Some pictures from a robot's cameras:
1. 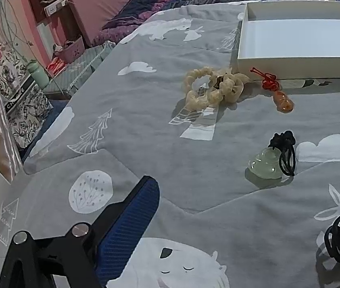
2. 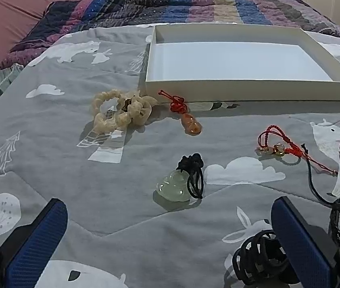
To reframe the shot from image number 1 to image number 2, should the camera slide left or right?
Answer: Right
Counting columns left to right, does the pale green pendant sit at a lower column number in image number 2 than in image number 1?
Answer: Yes
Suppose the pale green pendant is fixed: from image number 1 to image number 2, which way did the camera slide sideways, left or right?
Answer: Right
